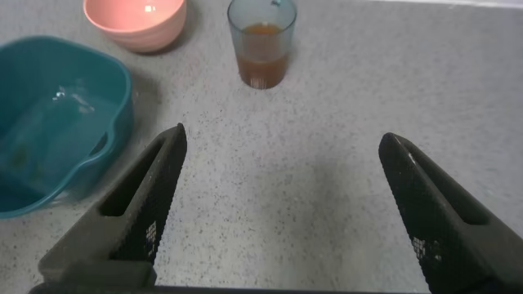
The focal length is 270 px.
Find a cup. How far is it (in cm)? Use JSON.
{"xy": [261, 41], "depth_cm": 30.8}
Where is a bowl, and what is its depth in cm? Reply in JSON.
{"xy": [134, 20], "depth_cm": 44.3}
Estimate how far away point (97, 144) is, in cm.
27.7
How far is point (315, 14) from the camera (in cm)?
46.6
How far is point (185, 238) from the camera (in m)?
0.307
